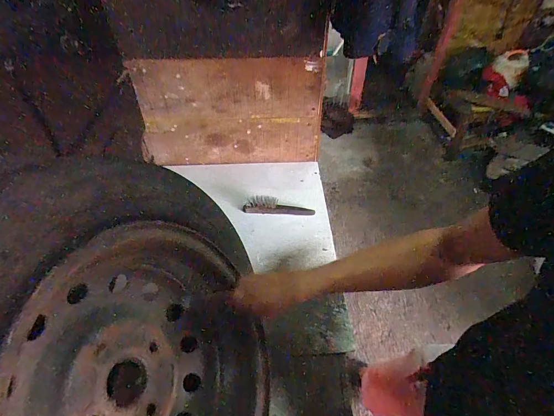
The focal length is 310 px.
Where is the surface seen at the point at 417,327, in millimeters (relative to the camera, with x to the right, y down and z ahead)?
(602, 512, 1319)

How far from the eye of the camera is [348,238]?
164.5 centimetres

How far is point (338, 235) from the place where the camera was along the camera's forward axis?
1.652m

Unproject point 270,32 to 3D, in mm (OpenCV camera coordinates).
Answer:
(-16, -451, 793)

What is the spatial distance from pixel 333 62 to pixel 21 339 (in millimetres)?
2014

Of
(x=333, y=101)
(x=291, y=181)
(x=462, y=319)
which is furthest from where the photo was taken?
(x=333, y=101)

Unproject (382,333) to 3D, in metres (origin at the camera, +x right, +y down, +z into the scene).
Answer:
(0.456, 0.539, 1.329)

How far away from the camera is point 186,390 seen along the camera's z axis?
50.5 cm

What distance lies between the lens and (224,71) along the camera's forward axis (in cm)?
82.8

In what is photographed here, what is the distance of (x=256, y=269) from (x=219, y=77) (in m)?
0.526

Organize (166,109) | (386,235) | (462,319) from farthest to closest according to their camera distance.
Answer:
(386,235)
(462,319)
(166,109)

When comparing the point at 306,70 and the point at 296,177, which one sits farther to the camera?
the point at 296,177

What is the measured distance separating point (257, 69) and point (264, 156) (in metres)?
0.289

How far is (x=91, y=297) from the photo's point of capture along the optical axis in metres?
0.432

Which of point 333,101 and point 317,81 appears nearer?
point 317,81

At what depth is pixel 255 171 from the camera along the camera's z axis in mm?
1040

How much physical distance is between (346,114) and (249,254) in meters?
1.678

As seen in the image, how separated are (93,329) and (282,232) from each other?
54.1cm

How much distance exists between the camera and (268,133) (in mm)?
978

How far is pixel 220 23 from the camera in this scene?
72.3 cm

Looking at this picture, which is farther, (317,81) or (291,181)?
(291,181)

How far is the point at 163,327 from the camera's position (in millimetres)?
515

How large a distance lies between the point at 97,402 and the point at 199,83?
74.8 centimetres
